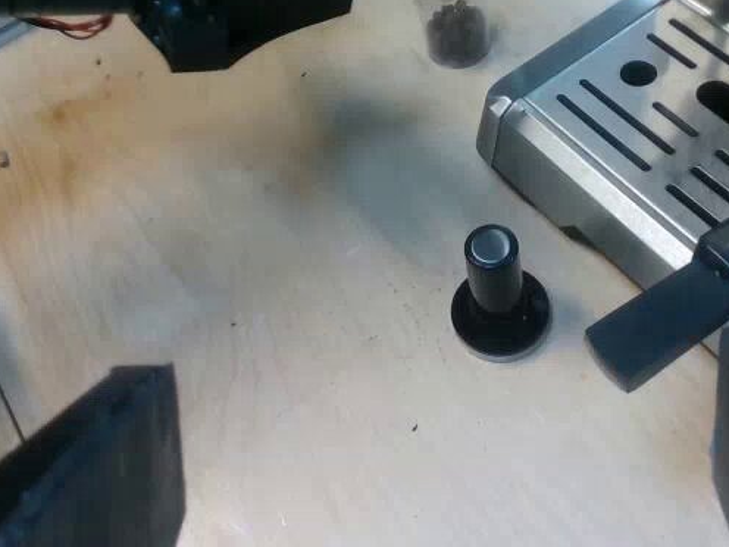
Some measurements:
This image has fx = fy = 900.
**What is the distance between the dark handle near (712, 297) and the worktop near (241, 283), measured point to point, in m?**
roughly 0.290 meters

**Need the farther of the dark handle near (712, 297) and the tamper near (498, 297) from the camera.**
the tamper

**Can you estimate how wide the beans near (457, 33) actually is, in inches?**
roughly 1.5 inches

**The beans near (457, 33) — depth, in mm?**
roughly 543 millimeters

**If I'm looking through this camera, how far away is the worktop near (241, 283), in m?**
roughly 0.497 meters

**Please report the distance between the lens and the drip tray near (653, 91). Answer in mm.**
roughly 462 millimeters

